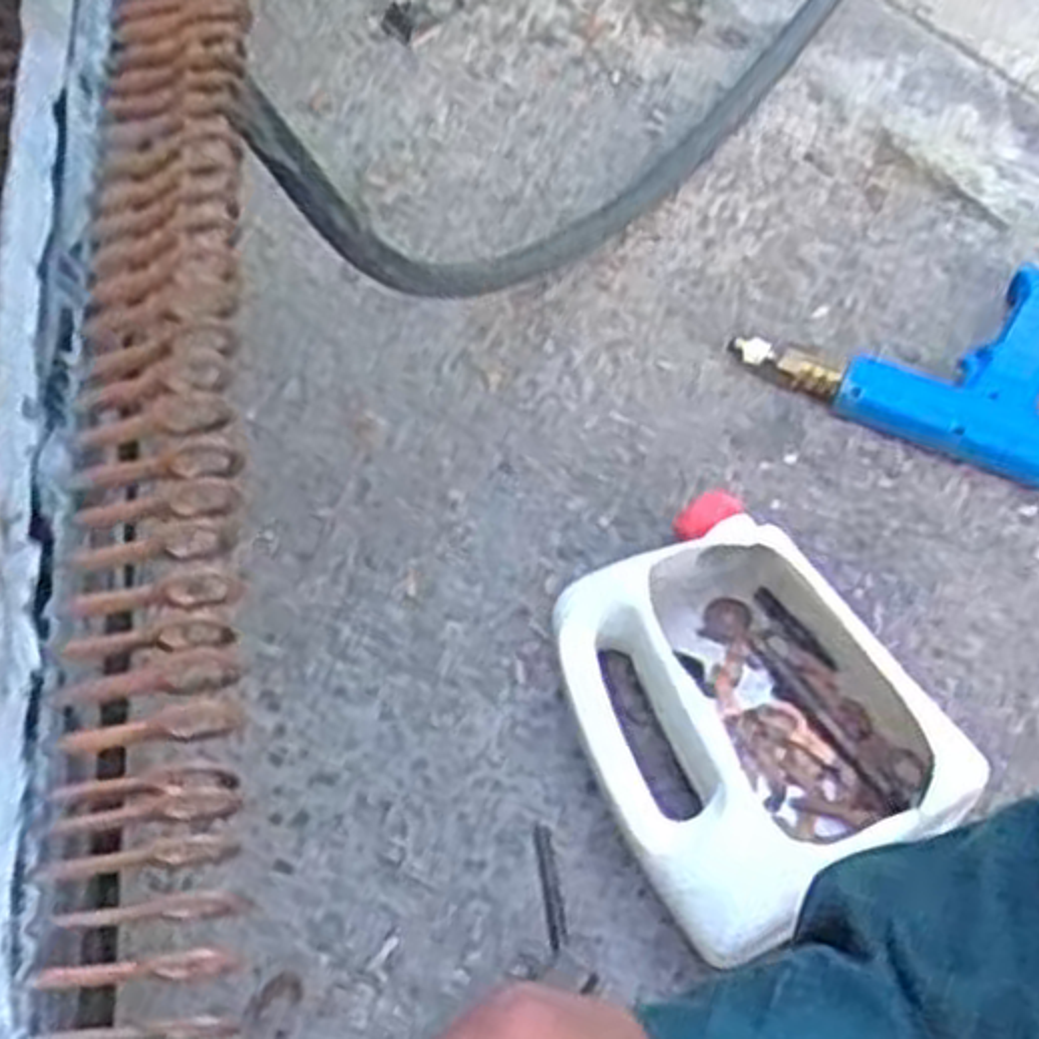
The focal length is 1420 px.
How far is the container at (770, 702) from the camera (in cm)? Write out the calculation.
Edge pixels: (700, 495), (932, 837)
True size: about 23.3 cm
Apparent size = sqrt((932 - 700)^2 + (837 - 495)^2) = 413 px
Depth = focal length * true size / apparent size = 1420 * 23.3 / 413 = 80.1 cm
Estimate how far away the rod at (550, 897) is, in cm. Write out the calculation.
Edge pixels: (540, 822), (560, 953)
True size: about 7.5 cm
Apparent size = sqrt((560 - 540)^2 + (953 - 822)^2) = 133 px
Depth = focal length * true size / apparent size = 1420 * 7.5 / 133 = 80.1 cm
